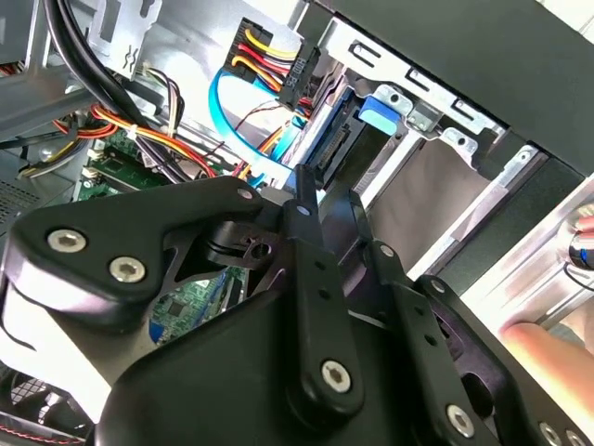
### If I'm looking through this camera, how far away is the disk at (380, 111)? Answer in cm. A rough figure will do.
~15 centimetres

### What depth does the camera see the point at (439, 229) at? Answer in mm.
~219 millimetres

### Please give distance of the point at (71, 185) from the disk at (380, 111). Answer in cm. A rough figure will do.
~32 centimetres

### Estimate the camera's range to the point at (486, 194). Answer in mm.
~162 millimetres

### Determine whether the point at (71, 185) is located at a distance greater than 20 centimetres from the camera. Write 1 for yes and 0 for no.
1

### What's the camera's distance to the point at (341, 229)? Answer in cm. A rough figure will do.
~14 centimetres

